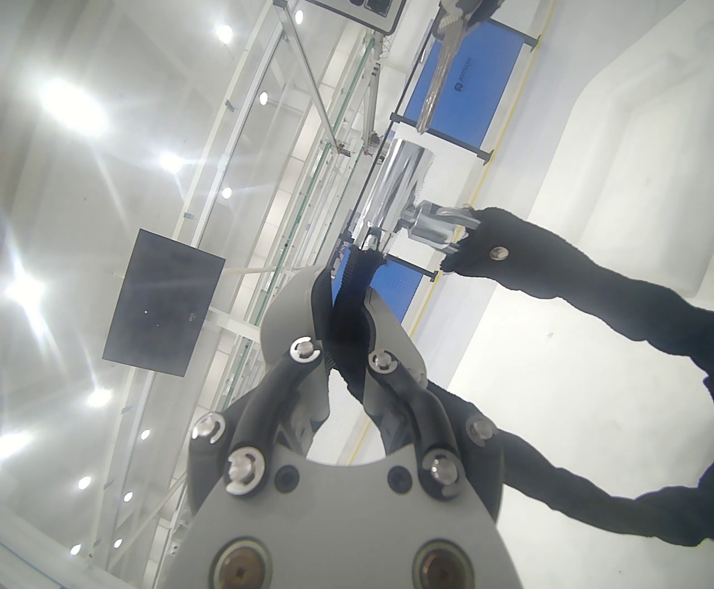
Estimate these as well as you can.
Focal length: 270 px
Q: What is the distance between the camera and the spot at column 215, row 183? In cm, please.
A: The spot at column 215, row 183 sits about 390.6 centimeters away.
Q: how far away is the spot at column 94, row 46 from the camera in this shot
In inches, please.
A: Depth: 100.0 inches.
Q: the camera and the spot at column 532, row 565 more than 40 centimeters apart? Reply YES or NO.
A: NO
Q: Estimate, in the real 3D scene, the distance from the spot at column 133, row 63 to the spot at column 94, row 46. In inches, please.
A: Estimated: 16.5 inches.
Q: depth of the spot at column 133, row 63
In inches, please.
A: Around 112.9 inches.
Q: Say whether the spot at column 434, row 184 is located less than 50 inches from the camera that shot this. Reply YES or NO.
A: NO
